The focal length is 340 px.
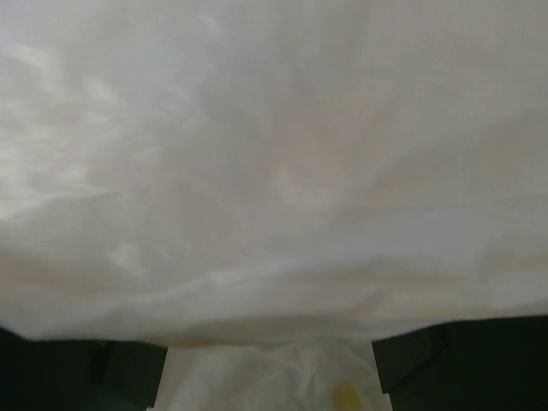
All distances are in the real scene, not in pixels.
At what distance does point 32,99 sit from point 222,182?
0.130m

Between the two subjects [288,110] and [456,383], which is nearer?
[456,383]

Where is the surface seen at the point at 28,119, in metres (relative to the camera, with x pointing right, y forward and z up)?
(-0.144, 0.194, 0.050)

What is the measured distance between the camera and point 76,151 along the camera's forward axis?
186 millimetres

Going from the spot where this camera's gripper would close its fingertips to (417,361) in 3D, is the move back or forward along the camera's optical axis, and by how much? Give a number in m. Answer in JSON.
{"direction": "back", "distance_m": 0.063}

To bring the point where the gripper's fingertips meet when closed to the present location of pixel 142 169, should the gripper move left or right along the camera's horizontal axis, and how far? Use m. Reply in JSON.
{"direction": "left", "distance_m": 0.068}

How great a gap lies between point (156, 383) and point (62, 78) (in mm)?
184

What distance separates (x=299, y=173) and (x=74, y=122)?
133 mm

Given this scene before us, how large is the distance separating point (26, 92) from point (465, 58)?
252 millimetres

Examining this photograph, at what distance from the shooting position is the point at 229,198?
169mm

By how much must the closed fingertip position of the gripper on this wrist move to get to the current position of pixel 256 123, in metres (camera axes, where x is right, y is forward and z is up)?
(-0.007, 0.029, 0.061)

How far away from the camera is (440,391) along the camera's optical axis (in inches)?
3.02

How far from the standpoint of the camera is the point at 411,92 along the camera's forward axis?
0.608ft

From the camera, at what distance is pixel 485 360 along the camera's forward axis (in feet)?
0.199

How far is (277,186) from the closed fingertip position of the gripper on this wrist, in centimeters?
3.6

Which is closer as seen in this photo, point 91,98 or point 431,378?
point 431,378

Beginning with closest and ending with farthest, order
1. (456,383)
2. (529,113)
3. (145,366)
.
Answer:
(456,383), (145,366), (529,113)

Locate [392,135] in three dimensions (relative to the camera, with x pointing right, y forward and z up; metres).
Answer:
(0.063, 0.180, 0.037)

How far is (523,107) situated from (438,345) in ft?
0.503

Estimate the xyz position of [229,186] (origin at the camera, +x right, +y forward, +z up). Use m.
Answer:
(-0.023, 0.171, 0.010)

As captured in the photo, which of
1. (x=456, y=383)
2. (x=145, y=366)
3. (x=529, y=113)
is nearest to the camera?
(x=456, y=383)

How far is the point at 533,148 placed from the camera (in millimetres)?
168

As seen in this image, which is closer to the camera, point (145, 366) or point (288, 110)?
point (145, 366)

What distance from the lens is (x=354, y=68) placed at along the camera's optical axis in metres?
0.188

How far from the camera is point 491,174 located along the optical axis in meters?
0.173

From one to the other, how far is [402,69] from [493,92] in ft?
0.157

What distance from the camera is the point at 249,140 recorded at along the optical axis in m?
0.177
